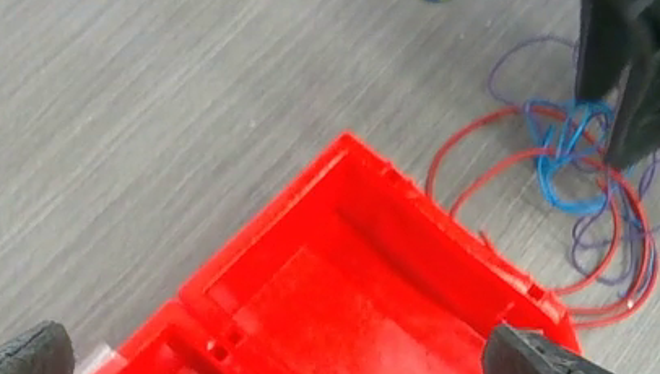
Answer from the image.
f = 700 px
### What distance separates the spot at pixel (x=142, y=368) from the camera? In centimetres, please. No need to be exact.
About 33cm.

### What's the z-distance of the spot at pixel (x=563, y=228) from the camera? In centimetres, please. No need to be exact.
About 43cm.

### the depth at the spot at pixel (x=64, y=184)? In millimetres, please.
About 425mm.

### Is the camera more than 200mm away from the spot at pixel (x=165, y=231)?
Yep.

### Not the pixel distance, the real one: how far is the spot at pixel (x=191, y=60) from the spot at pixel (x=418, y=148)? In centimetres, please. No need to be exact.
About 16cm.

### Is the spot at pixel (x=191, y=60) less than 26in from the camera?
Yep.

